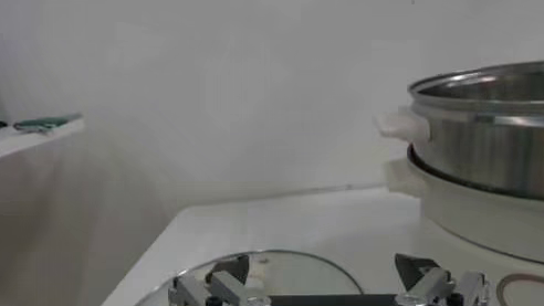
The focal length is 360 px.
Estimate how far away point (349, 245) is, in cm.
52.5
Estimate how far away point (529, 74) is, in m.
0.455
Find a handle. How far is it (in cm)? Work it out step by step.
Location: (400, 125)
Opposite edges: (375, 124), (428, 124)
Size in the image = 428 − 375 = 53 px
Real size ≈ 5.0 cm
Depth = focal length × real size ÷ size in the image = 360 × 5.0 ÷ 53 = 34.0 cm
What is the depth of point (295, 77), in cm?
65.6
